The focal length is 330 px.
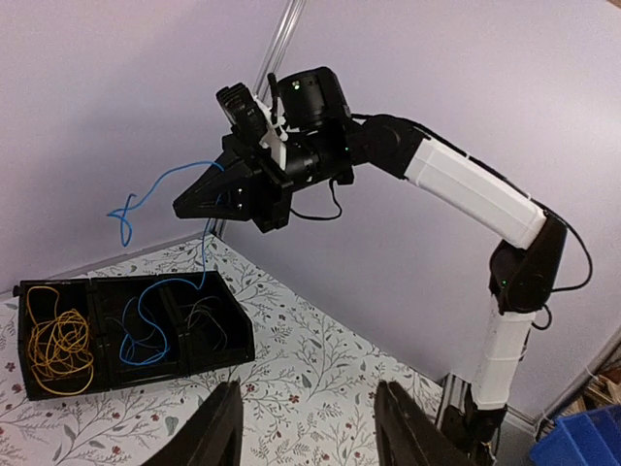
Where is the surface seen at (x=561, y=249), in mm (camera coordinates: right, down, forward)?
(295, 24, 307)

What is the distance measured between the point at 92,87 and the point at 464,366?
0.944 meters

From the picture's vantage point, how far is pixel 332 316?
0.825 meters

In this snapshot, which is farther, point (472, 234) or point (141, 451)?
point (472, 234)

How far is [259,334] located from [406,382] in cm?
32.5

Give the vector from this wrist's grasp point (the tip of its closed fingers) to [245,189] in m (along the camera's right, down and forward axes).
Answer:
(-0.059, -0.089, 0.214)

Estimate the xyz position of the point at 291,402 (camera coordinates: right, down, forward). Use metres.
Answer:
(-0.027, 0.287, 0.497)

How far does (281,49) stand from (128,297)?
0.650 m

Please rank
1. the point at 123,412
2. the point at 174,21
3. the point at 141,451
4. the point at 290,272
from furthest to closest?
1. the point at 290,272
2. the point at 174,21
3. the point at 123,412
4. the point at 141,451

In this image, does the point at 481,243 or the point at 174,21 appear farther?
the point at 481,243

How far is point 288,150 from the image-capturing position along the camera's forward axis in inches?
13.17

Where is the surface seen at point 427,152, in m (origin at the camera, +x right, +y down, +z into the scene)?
(0.126, -0.080, 0.327)

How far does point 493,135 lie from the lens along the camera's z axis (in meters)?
0.567

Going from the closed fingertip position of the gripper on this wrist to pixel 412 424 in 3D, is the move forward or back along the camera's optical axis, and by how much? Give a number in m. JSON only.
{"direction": "back", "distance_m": 0.027}

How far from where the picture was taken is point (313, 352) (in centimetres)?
62.3

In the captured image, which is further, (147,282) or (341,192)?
(341,192)

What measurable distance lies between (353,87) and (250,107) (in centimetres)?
50.7

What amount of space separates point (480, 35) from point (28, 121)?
82.2 centimetres

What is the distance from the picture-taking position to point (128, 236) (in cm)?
65.7

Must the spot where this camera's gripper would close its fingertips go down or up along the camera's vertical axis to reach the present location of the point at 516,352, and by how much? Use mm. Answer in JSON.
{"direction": "down", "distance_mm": 121}

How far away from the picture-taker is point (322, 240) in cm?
79.6

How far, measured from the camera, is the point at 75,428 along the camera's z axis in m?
0.301

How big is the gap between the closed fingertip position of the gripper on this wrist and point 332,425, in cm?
47.3

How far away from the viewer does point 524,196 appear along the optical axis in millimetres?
329

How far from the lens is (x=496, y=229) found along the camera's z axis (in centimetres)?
33.9

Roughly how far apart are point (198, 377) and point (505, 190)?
1.656 ft

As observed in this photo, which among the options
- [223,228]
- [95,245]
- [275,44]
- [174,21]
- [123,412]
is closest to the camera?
[123,412]
